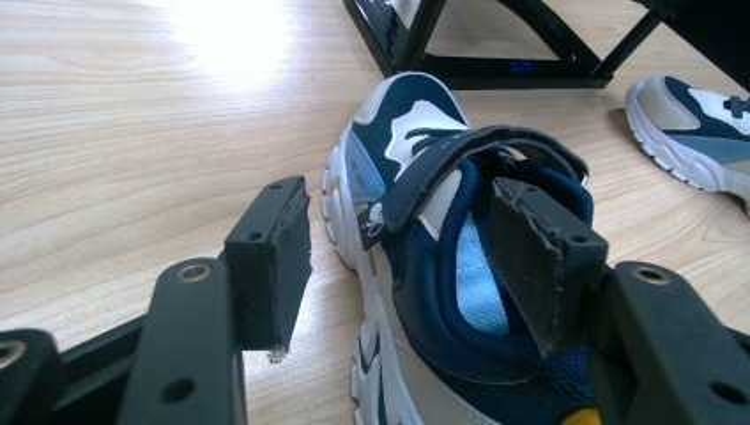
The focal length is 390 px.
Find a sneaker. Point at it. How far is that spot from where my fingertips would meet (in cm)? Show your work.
Where the fingertips would meet: at (391, 195), depth ≈ 10.8 cm
Sneaker: at (688, 121), depth ≈ 32.7 cm
Ahead = object depth − fingertip depth = 32.7 − 10.8 = 21.9 cm
Right of the fingertips ≈ 26.5 cm
Down from the fingertips ≈ -7.4 cm
Straight-line distance = √(ahead² + right² + down²) = √(21.9² + 26.5² + (-7.4)²) = 35.2 cm
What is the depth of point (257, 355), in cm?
16.4
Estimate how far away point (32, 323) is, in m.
0.146
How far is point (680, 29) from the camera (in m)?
0.599
